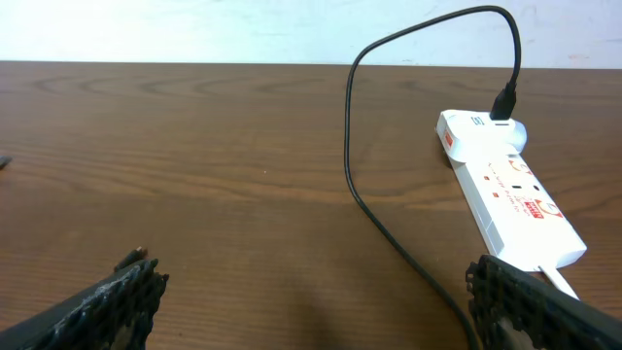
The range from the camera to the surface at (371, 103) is 44.6 cm.
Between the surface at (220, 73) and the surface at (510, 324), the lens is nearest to the surface at (510, 324).
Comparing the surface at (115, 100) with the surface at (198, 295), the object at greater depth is the surface at (115, 100).
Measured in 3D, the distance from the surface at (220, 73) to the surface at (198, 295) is 41.4 cm.
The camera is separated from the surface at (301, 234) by 27.1 cm.
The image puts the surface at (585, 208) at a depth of 28.5 cm.
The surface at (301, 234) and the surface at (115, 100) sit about 39.4 cm from each other.
